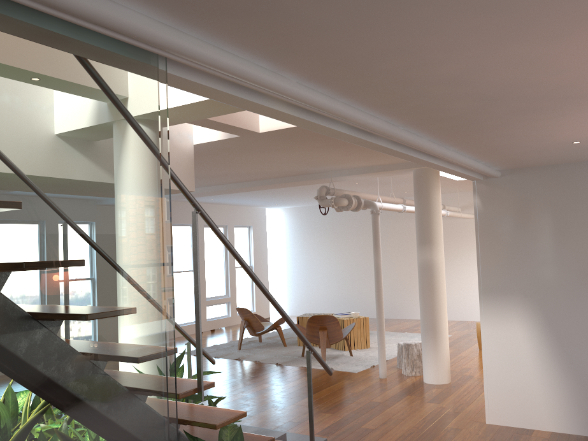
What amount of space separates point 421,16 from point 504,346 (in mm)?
4243

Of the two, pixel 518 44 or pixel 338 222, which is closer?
pixel 518 44

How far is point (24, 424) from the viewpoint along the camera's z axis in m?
1.27

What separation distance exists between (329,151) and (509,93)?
3497 mm

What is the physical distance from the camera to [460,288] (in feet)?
40.4

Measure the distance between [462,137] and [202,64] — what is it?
87.2 inches

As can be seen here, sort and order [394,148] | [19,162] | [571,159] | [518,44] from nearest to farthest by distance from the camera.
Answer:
1. [19,162]
2. [518,44]
3. [394,148]
4. [571,159]

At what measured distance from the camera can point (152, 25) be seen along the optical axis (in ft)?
5.07

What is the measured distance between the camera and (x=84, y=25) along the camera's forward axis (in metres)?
1.44

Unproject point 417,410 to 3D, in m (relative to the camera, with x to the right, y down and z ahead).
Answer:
(1.26, 1.94, 5.77)

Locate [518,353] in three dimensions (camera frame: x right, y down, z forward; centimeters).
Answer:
(203, 120, 511)

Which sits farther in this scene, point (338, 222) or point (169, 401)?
point (338, 222)

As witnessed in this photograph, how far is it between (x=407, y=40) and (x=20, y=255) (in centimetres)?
131

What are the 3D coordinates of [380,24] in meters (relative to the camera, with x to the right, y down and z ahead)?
(0.26, -0.59, 1.69)

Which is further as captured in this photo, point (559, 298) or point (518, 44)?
point (559, 298)

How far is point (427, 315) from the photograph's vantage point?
686cm

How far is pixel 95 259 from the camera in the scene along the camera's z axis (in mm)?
1463

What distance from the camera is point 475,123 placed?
316 cm

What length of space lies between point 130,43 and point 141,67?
0.08m

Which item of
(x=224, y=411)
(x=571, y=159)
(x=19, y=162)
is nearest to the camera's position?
(x=19, y=162)

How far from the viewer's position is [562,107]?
9.34ft

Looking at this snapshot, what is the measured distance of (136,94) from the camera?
5.30ft

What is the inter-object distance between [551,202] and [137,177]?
4.35 metres
